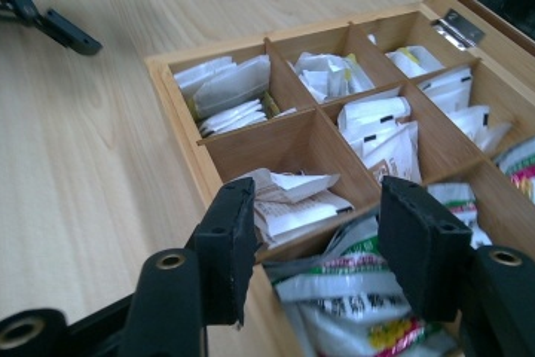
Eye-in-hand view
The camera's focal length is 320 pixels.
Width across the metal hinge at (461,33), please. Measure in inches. 0.8 in
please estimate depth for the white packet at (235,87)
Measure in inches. 8.5 in
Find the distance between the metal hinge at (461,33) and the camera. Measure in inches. 9.9 in
